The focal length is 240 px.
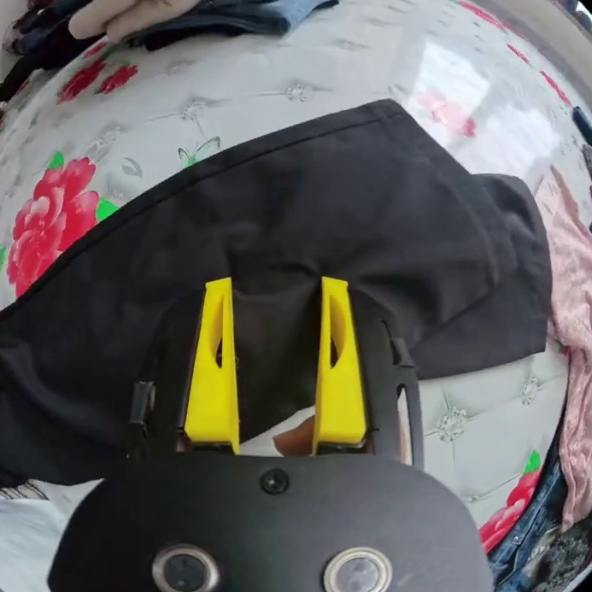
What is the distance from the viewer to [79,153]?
0.632 ft

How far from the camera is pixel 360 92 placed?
202mm

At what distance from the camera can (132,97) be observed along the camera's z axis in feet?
0.669

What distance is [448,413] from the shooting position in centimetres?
17.0

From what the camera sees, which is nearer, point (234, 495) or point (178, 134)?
point (234, 495)

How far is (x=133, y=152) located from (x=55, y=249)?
5.47 inches

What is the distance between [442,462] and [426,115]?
1.137 feet

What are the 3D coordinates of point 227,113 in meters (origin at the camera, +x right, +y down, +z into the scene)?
(-0.064, -0.188, 0.196)

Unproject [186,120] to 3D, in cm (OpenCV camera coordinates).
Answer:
(-11.0, -18.7, 19.5)

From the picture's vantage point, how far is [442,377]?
173mm

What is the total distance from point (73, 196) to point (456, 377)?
0.433 m

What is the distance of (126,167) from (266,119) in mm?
153

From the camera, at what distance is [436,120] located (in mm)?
201

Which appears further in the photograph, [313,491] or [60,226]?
[60,226]

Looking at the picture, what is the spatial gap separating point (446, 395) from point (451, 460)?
7.0cm

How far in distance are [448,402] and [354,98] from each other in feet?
0.995

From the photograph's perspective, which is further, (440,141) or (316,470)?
(440,141)

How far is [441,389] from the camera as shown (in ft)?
0.564

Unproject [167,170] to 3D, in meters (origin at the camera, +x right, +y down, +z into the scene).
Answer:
(-0.118, -0.120, 0.187)

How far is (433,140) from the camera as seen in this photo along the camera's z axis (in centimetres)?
19.1

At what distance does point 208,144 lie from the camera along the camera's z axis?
7.51 inches
